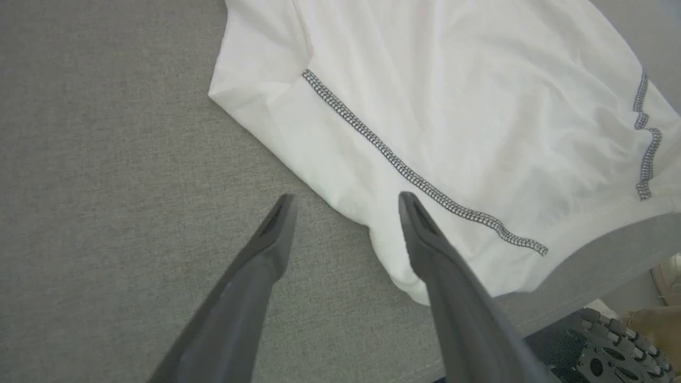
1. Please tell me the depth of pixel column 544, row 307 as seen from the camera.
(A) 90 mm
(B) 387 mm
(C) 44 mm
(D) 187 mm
(D)
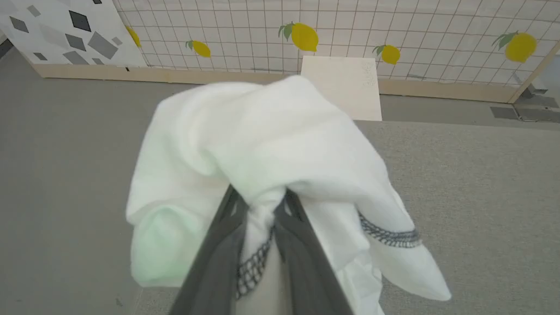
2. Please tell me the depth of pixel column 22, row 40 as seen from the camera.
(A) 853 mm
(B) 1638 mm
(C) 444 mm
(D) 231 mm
(A)
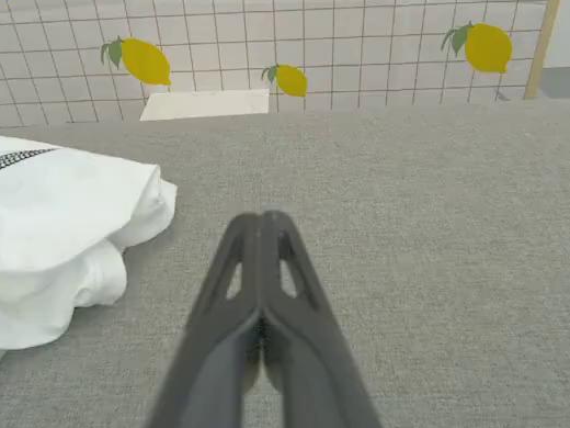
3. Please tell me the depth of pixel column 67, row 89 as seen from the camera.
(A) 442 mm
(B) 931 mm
(B)
